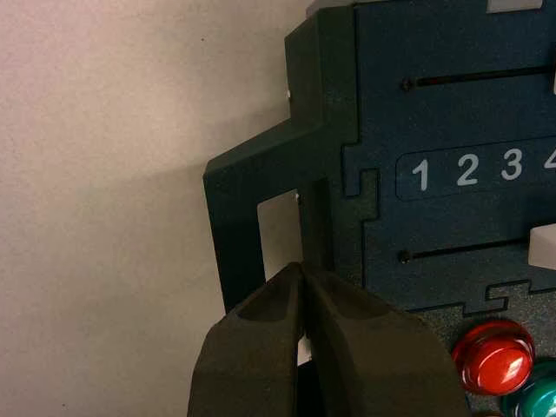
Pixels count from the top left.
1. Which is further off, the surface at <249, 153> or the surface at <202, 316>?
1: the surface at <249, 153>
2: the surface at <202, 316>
2: the surface at <202, 316>
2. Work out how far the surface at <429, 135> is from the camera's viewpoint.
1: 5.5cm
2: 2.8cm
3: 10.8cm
3: 10.8cm
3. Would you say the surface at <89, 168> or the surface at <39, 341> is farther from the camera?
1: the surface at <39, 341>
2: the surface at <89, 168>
1: the surface at <39, 341>
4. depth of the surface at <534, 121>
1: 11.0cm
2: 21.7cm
1: 11.0cm
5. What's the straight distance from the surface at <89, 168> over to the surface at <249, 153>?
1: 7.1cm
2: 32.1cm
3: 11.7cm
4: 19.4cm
3: 11.7cm
